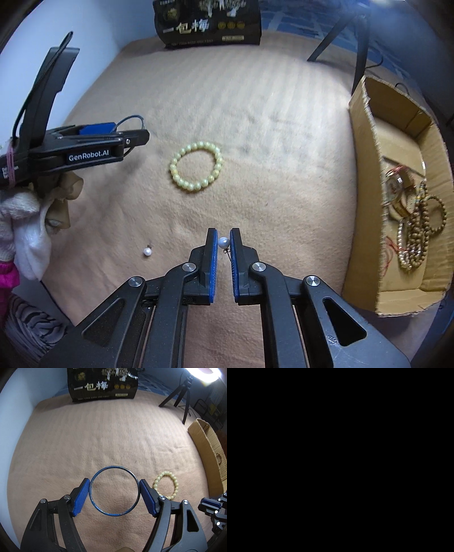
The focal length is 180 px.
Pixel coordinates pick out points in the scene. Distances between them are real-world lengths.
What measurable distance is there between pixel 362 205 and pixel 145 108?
323 mm

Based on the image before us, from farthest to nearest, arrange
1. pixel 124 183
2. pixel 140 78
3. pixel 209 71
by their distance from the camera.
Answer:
pixel 140 78
pixel 209 71
pixel 124 183

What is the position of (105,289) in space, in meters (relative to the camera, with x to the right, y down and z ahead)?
(-0.149, 0.128, 0.156)

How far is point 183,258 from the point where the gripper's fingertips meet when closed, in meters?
0.059

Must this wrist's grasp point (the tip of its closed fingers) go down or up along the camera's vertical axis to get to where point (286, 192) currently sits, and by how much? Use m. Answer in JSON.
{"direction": "up", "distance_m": 0.032}

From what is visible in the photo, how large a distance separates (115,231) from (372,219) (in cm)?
26.7

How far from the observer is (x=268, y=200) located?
0.164 metres

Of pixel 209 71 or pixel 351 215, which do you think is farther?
pixel 209 71

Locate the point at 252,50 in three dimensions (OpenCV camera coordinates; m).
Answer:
(0.059, -0.277, 0.266)

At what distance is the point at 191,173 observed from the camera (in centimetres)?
18.7

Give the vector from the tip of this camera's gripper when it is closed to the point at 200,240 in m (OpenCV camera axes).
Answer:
(-0.023, 0.014, 0.032)

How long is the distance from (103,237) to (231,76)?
0.988ft

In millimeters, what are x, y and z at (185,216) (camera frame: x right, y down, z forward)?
(-38, 29, 171)

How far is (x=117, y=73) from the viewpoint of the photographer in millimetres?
327

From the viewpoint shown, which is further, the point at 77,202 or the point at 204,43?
the point at 204,43

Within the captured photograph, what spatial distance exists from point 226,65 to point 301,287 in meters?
0.325

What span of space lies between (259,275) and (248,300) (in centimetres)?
1.3

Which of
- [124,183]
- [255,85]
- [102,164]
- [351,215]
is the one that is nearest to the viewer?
[102,164]

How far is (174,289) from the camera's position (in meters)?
0.062

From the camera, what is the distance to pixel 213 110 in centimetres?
21.5

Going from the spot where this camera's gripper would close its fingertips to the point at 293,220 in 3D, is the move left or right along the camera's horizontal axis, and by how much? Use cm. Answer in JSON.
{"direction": "right", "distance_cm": 6.4}

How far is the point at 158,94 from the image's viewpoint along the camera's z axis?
0.251 m

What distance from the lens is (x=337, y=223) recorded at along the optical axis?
143 mm

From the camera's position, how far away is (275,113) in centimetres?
20.0

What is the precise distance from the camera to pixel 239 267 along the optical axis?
7.9 centimetres

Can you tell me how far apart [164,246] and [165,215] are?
0.033 metres
